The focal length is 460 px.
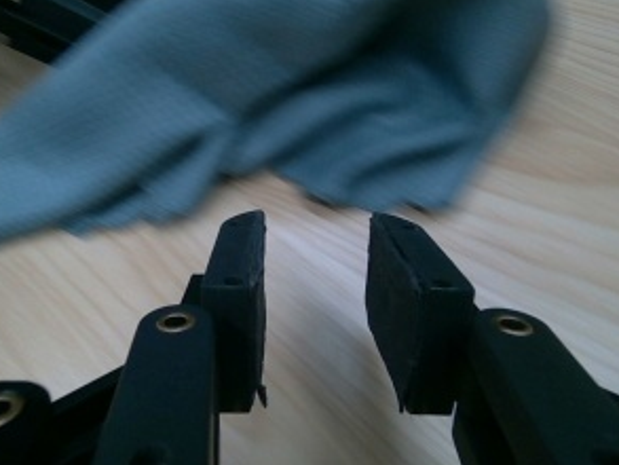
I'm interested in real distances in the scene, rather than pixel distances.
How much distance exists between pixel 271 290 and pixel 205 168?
1.89 inches

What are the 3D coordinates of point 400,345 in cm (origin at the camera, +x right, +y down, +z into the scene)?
(1.5, 1.9, 8.0)

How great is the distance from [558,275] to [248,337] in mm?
94

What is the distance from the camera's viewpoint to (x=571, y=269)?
127mm

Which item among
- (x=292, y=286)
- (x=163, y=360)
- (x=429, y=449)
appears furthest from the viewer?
(x=292, y=286)

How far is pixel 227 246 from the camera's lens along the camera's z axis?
0.271 ft

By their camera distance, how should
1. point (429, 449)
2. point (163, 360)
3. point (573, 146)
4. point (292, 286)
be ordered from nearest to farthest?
1. point (163, 360)
2. point (429, 449)
3. point (292, 286)
4. point (573, 146)

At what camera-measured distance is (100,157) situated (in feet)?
0.485

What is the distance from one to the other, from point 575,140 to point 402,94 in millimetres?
57

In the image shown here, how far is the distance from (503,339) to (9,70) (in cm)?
22.6

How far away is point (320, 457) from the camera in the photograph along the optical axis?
0.105m

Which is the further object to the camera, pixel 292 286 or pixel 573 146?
pixel 573 146

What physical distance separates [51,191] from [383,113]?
0.115 metres

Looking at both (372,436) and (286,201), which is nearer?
(372,436)

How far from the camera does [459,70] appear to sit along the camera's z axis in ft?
0.497

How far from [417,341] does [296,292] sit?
0.193 ft

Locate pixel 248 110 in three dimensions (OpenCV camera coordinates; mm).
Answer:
(-21, -40, 152)

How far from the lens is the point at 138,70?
140 mm

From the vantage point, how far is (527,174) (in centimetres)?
14.6

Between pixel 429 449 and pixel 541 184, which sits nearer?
pixel 429 449

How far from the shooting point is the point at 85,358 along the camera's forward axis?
121 millimetres

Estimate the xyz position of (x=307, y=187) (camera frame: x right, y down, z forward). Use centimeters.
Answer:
(-0.1, -1.4, 14.7)

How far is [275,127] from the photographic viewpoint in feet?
0.503
